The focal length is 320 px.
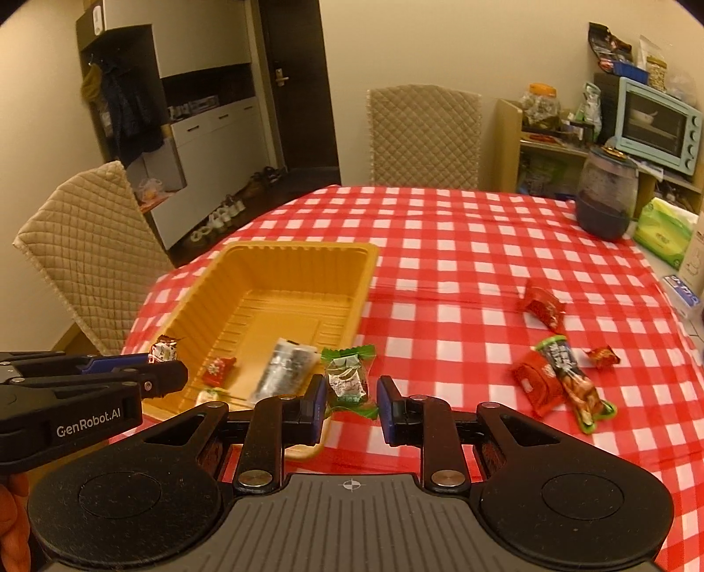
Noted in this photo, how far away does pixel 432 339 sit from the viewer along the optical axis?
354mm

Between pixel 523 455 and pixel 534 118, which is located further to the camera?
pixel 534 118

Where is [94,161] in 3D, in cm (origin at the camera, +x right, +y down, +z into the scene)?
(-170.1, -94.6, 151.9)

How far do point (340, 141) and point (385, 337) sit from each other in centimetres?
132.1

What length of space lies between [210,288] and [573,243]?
1.901ft

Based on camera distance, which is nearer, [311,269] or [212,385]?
[212,385]

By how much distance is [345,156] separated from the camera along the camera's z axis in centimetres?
145.0

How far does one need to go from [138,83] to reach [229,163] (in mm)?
1112

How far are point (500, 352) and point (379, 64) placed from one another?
1336mm

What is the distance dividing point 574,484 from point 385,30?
5.001 feet

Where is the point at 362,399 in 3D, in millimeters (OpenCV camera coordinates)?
(5, 40, 134)

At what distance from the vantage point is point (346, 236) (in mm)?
542

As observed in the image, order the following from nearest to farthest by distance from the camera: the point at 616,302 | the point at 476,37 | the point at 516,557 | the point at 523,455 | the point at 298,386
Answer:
the point at 516,557 → the point at 523,455 → the point at 298,386 → the point at 616,302 → the point at 476,37

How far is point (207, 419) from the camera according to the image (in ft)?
0.264

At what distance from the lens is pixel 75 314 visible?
0.631 meters

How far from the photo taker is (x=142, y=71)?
1.435 m

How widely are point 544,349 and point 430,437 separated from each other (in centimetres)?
29.4

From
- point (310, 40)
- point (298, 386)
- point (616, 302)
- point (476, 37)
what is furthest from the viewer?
point (310, 40)

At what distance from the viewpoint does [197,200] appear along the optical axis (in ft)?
7.146

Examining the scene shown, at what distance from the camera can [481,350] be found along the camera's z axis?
0.333 m

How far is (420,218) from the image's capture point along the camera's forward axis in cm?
56.0

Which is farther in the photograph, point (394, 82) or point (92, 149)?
point (92, 149)

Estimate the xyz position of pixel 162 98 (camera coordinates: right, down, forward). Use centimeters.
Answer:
(-126.1, -137.1, 160.4)
